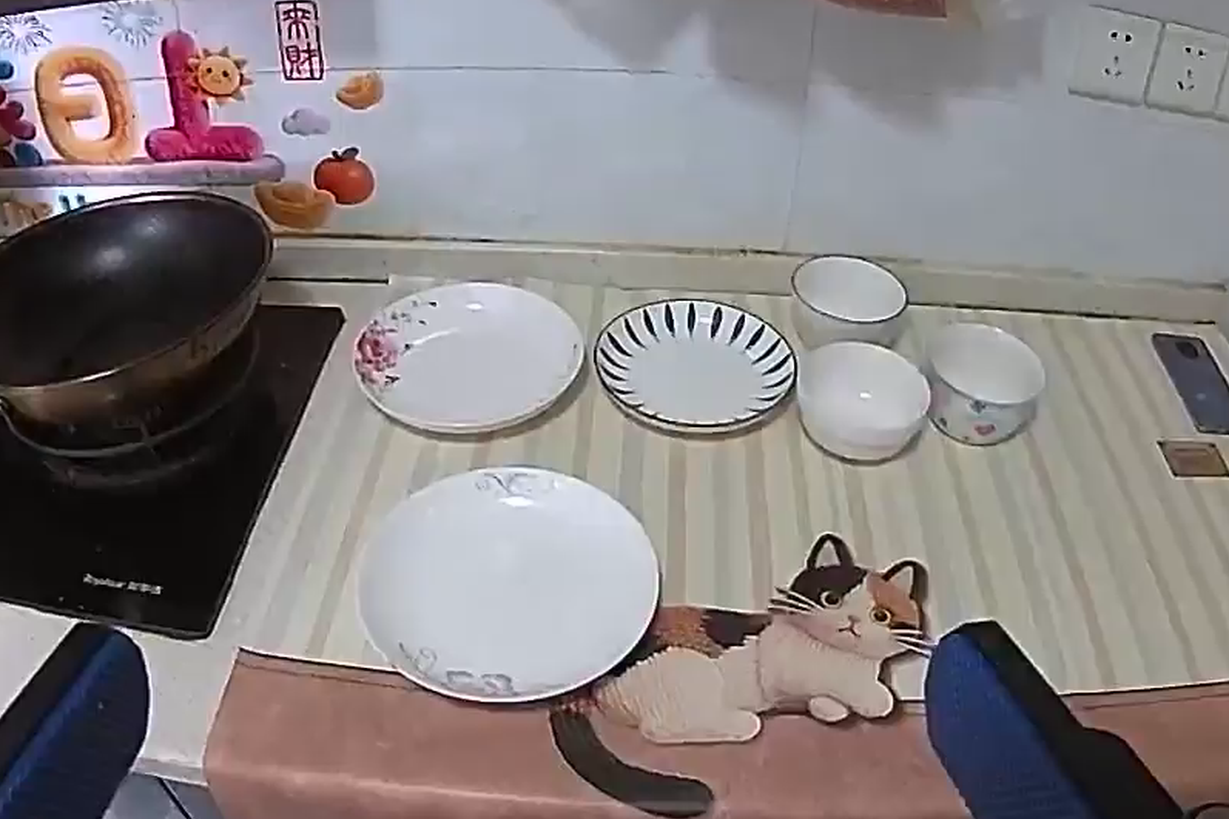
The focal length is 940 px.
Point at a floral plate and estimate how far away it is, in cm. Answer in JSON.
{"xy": [471, 353], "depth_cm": 87.0}
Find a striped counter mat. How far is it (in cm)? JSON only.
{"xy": [1067, 532], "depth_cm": 66.6}
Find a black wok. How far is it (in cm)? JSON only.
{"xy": [105, 312], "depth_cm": 79.6}
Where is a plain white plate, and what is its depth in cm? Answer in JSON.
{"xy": [512, 580], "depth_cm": 65.4}
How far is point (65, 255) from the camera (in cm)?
80.2
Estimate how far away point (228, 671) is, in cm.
59.3
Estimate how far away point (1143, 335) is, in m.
0.869
